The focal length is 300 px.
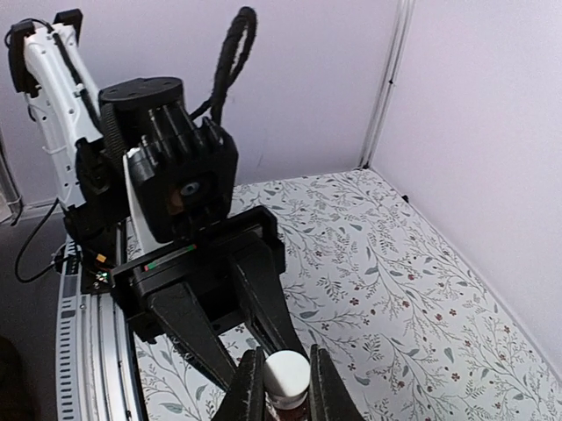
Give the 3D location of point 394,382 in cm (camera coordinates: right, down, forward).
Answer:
(17.7, 27.4, 39.2)

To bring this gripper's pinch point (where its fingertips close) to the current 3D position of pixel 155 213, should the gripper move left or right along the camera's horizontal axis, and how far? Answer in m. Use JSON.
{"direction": "left", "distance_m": 0.045}

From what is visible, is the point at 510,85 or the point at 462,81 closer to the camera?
the point at 510,85

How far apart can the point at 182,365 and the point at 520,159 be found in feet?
2.368

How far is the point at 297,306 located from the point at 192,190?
437 millimetres

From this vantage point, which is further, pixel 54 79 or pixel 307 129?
pixel 307 129

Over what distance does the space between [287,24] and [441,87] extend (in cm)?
40.0

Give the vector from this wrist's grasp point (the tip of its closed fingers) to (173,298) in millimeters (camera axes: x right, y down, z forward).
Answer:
(-51, -11, 32)

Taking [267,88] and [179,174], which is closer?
[179,174]

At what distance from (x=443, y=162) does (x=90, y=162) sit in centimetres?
72.8

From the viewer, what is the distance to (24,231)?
512mm

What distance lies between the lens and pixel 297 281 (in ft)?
1.761

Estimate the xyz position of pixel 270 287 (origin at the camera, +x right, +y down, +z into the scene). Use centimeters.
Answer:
(-0.6, 3.7, 13.7)

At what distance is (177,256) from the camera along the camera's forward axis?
144 mm

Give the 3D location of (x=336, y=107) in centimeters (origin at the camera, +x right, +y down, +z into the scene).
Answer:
(15.2, -28.0, 78.9)

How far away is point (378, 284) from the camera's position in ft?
1.799

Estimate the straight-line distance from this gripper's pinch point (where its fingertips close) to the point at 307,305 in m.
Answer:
0.422

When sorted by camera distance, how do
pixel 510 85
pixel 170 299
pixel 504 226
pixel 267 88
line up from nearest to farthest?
pixel 170 299
pixel 510 85
pixel 504 226
pixel 267 88

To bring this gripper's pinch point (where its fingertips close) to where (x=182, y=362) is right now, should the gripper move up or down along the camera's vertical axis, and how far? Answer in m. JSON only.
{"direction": "down", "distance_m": 0.176}

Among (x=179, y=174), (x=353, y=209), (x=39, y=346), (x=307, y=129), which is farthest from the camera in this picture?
(x=307, y=129)

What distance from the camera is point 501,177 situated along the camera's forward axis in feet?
1.714

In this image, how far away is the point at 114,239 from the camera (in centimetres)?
53.6

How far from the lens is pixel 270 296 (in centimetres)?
13.4

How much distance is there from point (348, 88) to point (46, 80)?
0.712 m

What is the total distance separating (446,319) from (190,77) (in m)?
0.729

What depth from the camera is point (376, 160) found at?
0.908 m

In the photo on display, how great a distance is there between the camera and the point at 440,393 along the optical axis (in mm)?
374
